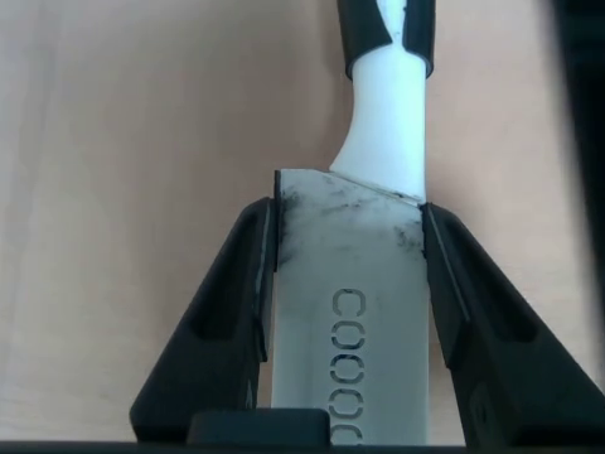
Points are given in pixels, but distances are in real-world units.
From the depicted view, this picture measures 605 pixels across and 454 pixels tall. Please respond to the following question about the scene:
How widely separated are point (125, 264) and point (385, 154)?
0.370ft

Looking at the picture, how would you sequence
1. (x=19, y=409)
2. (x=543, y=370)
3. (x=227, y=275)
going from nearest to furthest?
1. (x=543, y=370)
2. (x=227, y=275)
3. (x=19, y=409)

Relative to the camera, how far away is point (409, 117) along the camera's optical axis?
5.11 inches

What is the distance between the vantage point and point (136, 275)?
0.17 m

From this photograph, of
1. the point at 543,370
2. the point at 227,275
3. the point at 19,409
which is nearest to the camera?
the point at 543,370

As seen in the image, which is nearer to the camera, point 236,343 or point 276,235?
point 236,343

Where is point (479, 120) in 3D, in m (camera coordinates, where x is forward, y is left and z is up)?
(0.186, -0.082, 0.049)

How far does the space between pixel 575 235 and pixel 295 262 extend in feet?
0.43

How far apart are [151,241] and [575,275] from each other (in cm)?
17.9

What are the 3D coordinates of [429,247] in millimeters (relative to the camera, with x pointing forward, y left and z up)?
(117, -36, -6)

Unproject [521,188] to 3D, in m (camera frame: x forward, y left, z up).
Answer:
(0.178, -0.097, 0.017)

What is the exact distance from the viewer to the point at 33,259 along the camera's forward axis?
16.9 cm

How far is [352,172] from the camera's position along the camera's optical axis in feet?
0.41

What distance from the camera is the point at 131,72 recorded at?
194 millimetres

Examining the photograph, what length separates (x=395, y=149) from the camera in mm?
126

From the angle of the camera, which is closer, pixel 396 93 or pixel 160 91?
pixel 396 93

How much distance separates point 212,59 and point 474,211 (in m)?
0.14

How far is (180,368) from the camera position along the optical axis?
76 mm

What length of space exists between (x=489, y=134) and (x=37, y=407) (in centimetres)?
21.6

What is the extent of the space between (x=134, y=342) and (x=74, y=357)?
0.02 metres

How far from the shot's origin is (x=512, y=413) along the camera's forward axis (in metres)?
0.07

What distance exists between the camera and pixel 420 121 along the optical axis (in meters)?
0.13

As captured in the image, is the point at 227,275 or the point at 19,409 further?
the point at 19,409
